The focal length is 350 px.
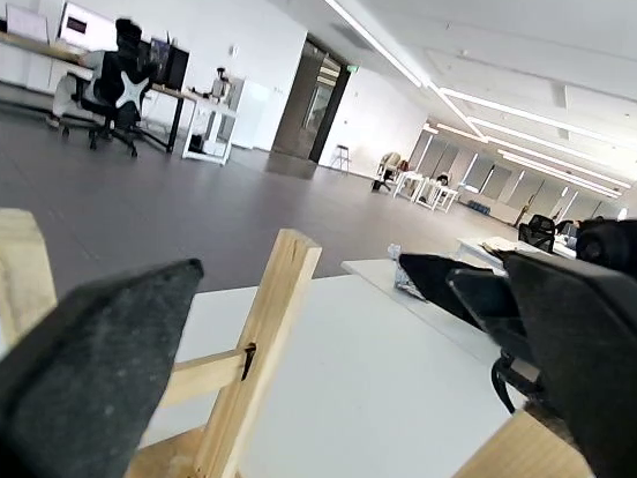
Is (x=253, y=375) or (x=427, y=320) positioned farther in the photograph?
(x=427, y=320)

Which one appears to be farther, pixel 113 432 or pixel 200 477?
pixel 200 477

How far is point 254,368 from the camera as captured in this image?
248mm

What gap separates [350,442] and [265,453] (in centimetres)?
9.6

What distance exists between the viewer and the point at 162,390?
8.0 centimetres

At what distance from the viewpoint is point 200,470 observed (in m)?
0.273

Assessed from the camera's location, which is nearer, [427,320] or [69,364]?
[69,364]

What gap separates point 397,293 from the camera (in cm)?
80.4

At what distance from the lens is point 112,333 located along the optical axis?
64 mm

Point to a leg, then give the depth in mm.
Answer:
[256, 359], 246 mm

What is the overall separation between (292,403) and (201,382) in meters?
0.199

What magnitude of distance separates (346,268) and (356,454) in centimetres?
50.6

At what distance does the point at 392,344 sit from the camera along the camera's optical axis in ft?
1.959

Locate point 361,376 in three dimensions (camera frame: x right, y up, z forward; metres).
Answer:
(0.062, -0.195, 0.482)

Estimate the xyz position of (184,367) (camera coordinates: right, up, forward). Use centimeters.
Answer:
(-8.2, -7.9, 21.5)

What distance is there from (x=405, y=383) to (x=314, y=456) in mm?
214

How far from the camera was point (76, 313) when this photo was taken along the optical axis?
0.195 ft

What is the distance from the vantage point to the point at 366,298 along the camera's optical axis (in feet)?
2.366
